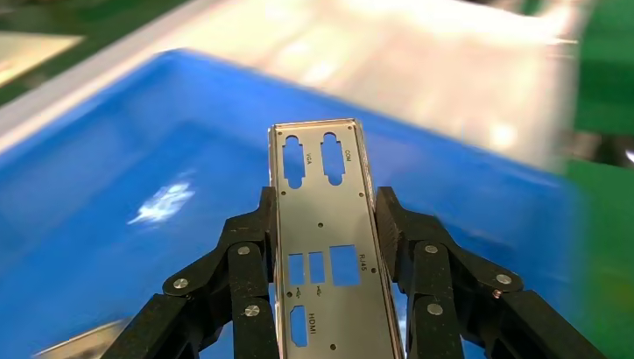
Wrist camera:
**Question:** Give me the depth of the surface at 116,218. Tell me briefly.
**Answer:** The surface at 116,218 sits about 301 mm away.

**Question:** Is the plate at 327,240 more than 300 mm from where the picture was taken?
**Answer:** no

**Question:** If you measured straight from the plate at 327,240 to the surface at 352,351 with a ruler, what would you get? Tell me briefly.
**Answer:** Roughly 44 mm in a straight line.

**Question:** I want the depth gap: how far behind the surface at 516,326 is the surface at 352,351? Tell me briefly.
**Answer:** I'd say 41 mm.

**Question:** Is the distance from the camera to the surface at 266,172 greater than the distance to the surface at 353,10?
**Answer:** no

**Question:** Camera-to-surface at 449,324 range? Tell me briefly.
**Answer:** 89 mm from the camera.

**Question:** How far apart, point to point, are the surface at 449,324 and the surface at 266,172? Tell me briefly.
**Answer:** Estimated: 279 mm.

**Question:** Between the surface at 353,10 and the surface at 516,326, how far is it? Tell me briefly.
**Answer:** My estimate is 563 mm.

